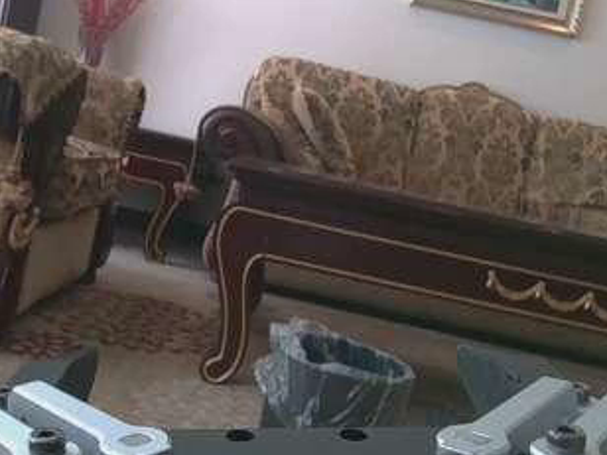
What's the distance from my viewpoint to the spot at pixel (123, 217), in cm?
362.8
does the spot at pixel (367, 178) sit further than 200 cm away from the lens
yes
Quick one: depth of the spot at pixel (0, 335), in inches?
64.6
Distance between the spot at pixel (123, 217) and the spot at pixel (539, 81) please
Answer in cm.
209.6
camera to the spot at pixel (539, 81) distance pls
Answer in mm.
3798
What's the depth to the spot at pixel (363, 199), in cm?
172.9
